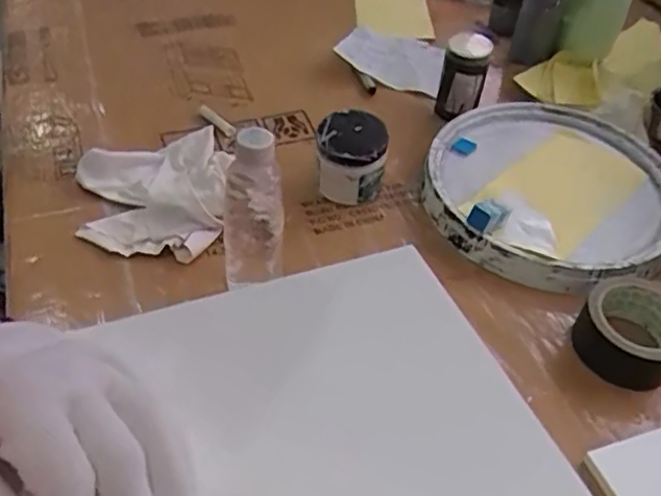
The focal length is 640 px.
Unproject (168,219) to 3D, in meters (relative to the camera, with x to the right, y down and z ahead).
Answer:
(-0.175, -0.031, 0.686)

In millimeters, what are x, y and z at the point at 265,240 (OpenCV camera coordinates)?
(-58, -7, 569)

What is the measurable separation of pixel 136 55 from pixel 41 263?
1.525 feet

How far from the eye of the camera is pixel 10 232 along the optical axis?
0.683m

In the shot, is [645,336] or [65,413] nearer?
[65,413]

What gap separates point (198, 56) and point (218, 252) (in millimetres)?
419

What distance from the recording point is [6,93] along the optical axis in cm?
89.5

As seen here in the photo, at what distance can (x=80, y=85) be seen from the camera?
2.937 feet

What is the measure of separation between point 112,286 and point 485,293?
38.7cm

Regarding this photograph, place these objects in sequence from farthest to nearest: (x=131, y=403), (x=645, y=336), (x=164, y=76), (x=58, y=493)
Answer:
(x=164, y=76)
(x=645, y=336)
(x=131, y=403)
(x=58, y=493)

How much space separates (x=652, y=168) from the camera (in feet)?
2.449

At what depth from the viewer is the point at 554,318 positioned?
647 mm

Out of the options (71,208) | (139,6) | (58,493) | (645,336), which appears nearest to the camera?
(58,493)

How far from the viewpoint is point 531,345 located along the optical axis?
24.53 inches

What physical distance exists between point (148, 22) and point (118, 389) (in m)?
0.886

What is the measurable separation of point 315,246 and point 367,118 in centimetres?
15.4

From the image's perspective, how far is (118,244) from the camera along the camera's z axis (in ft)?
2.210

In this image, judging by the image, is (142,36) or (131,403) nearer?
(131,403)

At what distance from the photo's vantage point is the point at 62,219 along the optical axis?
2.302 feet

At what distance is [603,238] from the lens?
68.4cm

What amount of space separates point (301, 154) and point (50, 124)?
0.340m

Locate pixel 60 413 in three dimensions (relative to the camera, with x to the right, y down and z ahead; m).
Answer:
(-0.111, 0.068, 0.263)

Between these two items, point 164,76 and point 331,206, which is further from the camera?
point 164,76
